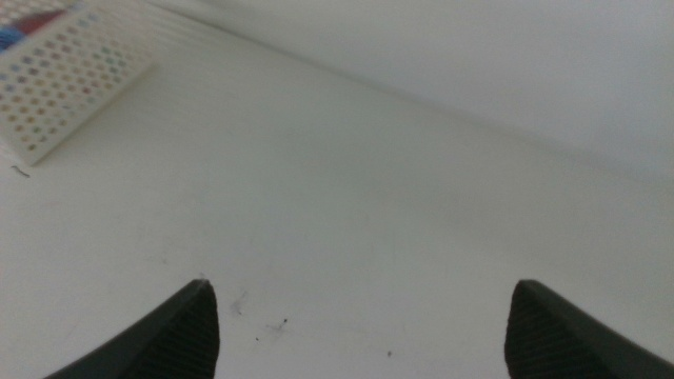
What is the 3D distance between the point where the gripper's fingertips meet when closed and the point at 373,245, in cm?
39.3

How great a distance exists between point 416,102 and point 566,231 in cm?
25.3

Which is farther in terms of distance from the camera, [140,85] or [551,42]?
[140,85]

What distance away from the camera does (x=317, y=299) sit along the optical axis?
0.47 m

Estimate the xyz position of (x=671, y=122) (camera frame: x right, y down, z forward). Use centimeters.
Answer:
(36.2, -7.3, 50.5)

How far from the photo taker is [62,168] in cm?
57.2

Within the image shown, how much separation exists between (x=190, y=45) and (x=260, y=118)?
200 mm

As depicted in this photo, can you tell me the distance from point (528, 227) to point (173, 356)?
49.9 centimetres

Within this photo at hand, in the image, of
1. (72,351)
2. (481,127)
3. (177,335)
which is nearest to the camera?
(177,335)

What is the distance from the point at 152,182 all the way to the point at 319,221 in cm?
20.5

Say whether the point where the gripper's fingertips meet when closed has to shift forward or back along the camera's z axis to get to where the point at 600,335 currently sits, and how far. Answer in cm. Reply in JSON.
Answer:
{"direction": "back", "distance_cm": 3.1}

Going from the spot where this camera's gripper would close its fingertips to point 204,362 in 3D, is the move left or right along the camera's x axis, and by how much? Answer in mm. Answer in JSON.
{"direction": "left", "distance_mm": 36}

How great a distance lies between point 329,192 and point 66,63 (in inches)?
13.27

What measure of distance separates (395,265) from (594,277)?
0.20m

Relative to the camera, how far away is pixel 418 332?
1.475ft

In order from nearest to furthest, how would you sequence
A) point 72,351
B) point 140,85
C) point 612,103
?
point 72,351
point 612,103
point 140,85

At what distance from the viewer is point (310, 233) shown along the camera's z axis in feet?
1.70

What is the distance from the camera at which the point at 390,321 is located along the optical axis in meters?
0.46

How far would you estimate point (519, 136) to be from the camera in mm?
614

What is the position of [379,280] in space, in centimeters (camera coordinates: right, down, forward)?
(5.0, 9.0, 48.4)

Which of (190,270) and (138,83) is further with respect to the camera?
(138,83)

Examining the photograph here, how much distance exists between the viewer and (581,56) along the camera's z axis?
502 millimetres

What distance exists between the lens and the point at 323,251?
505mm

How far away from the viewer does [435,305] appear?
46.7 cm

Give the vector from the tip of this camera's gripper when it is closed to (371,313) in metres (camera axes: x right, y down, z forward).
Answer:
(0.032, 0.086, 0.343)

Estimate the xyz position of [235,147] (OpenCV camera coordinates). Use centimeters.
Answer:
(-11.9, -5.5, 59.7)

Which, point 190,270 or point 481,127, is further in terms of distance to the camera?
point 481,127
